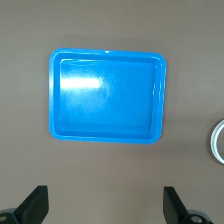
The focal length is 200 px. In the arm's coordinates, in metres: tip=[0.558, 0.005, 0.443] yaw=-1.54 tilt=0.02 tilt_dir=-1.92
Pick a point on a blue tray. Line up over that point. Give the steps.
Blue tray: pixel (106, 136)
Spot straight below the gripper: (112, 130)
Error right in the picture ~ -0.019 m
Error up in the picture ~ -0.017 m
Picture right, in the arm's axes = (cos(yaw), sin(yaw)) = (cos(-1.54), sin(-1.54)) = (0.031, -1.000)
Picture up, in the arm's axes = (-sin(yaw), cos(yaw)) = (1.000, 0.031)
Move = error right * picture right + error up * picture up = -0.019 * (0.031, -1.000) + (-0.017) * (1.000, 0.031) = (-0.018, 0.018) m
Goal = tip + move = (0.558, 0.005) + (-0.018, 0.018) = (0.540, 0.023) m
Length of the move = sqrt((-0.018)**2 + 0.018**2) = 0.025 m
Already lined up (within 0.02 m)? 0.025 >= 0.02, so no
